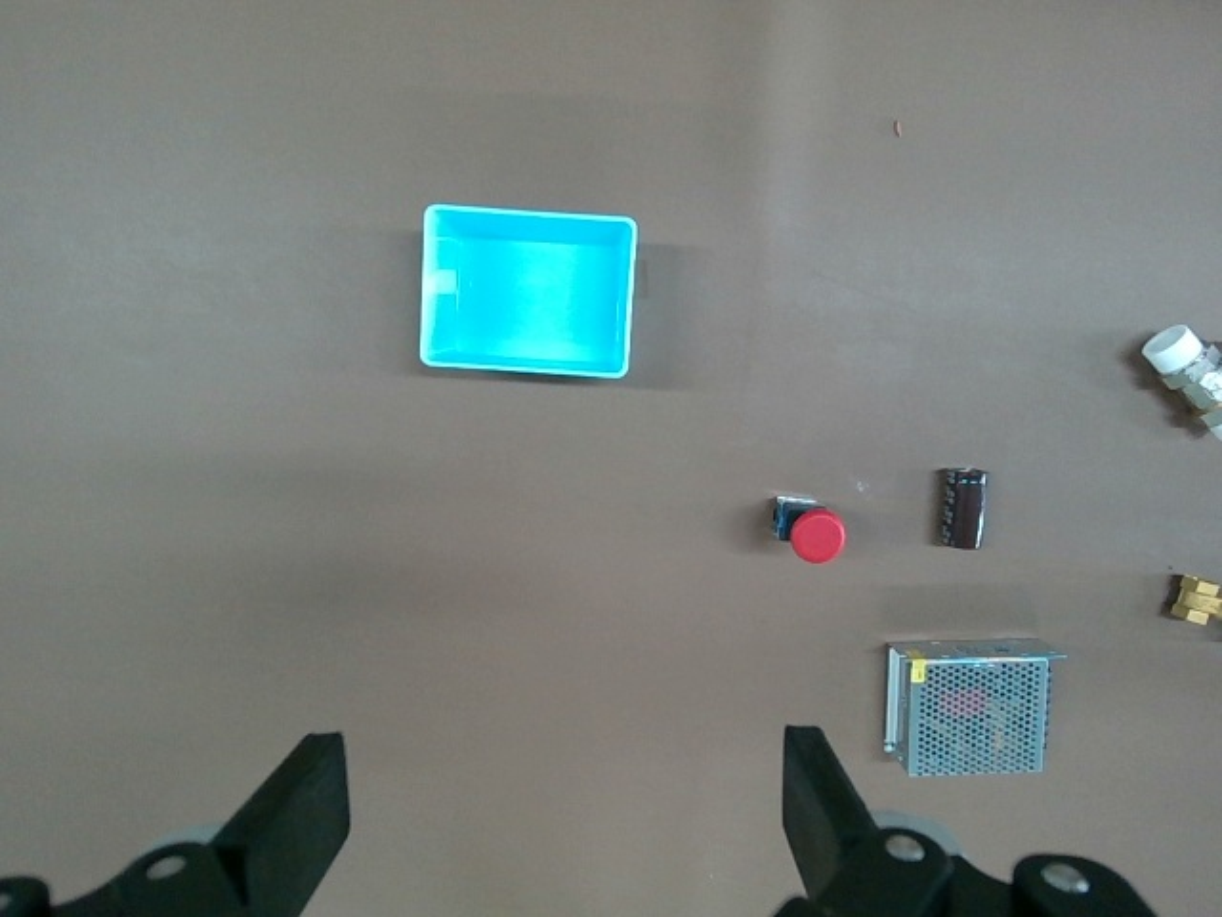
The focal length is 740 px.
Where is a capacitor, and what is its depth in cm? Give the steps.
Pixel: (965, 486)
Edges: (961, 547), (964, 469)
Apparent size = √((964 − 961)² + (547 − 469)²) = 78 px
Physical size ≈ 6.1 cm
Distance = focal length × physical size / apparent size = 740 × 6.1 / 78 = 57.9 cm
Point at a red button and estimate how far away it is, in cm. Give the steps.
Pixel: (816, 535)
Edges: (791, 535), (844, 535)
Apparent size = 844 − 791 = 53 px
Physical size ≈ 3.9 cm
Distance = focal length × physical size / apparent size = 740 × 3.9 / 53 = 54.5 cm
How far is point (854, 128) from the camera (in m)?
0.556
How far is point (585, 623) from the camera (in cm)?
60.8
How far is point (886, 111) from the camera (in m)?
0.555
